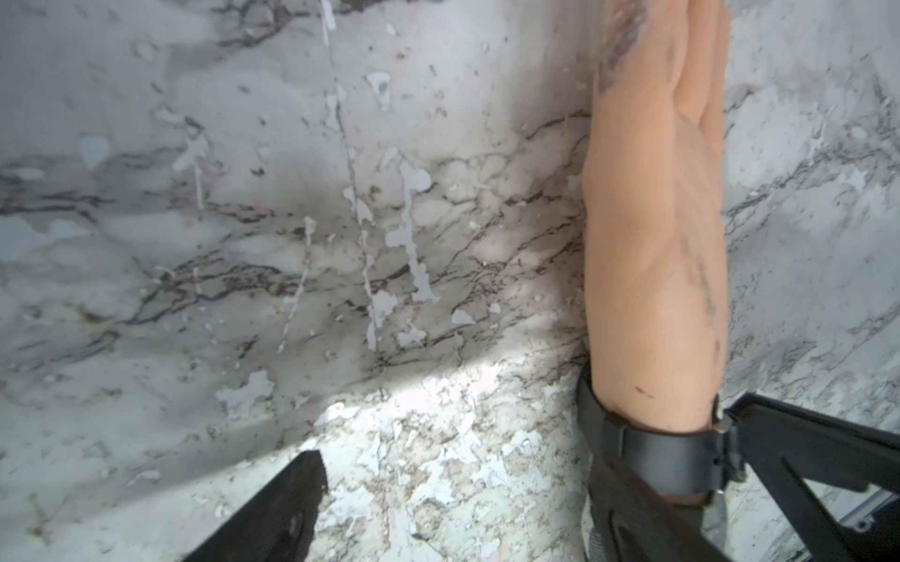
For the fingers to line up with the strap seen at (682, 463), the hand should shift 7.8 cm right.
Only counting the approach direction, the strap seen at (682, 463) is forward of the fingertip plane by 0.8 cm.
